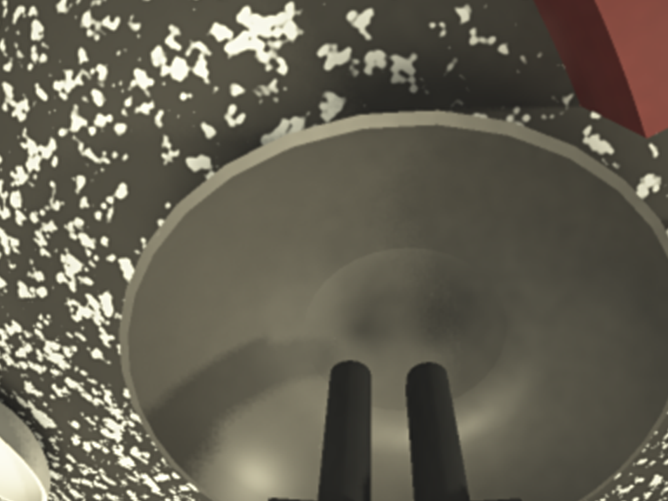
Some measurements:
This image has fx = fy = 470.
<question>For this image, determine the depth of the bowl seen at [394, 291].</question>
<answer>Depth: 16.4cm.</answer>
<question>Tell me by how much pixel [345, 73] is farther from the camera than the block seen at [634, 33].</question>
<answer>By about 5.3cm.</answer>
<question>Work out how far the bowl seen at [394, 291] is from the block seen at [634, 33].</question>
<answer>Around 11.4cm, point to point.</answer>
